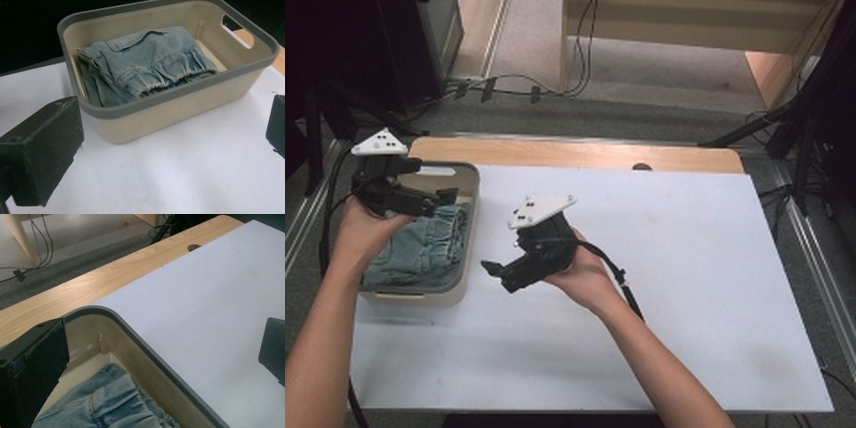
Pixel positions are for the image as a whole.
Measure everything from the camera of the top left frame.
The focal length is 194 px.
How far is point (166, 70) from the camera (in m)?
0.264
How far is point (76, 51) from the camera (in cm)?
30.4
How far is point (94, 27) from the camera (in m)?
0.302
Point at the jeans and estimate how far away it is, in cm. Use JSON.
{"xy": [146, 62], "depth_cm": 28.7}
